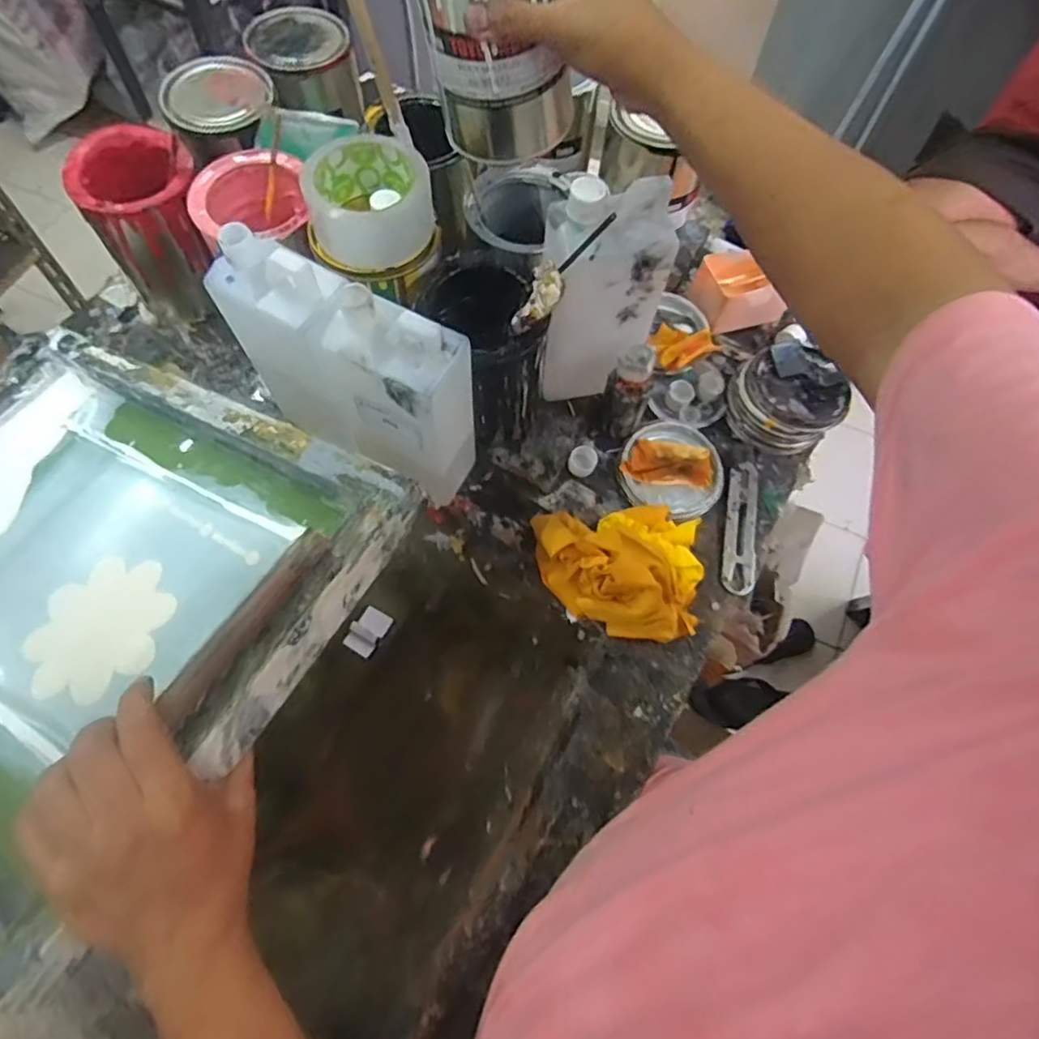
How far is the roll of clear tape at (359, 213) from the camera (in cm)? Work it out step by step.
Edges: (368, 133), (368, 273)
Real size ≈ 11.3 cm
Apparent size = 273 - 133 = 140 px
Focal length ≈ 610 px
Depth = focal length * real size / apparent size = 610 * 11.3 / 140 = 49.2 cm
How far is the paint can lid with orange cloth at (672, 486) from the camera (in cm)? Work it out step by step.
Edges: (619, 471), (724, 471)
Real size ≈ 10.4 cm
Apparent size = 724 - 619 = 105 px
Depth = focal length * real size / apparent size = 610 * 10.4 / 105 = 60.4 cm
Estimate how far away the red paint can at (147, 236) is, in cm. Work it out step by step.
Edges: (87, 134), (213, 311)
Real size ≈ 21.8 cm
Apparent size = sqrt((213 - 87)^2 + (311 - 134)^2) = 217 px
Depth = focal length * real size / apparent size = 610 * 21.8 / 217 = 61.3 cm
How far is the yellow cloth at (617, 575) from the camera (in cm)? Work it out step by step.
Edges: (537, 568), (704, 568)
Real size ≈ 14.7 cm
Apparent size = 704 - 537 = 167 px
Depth = focal length * real size / apparent size = 610 * 14.7 / 167 = 53.7 cm
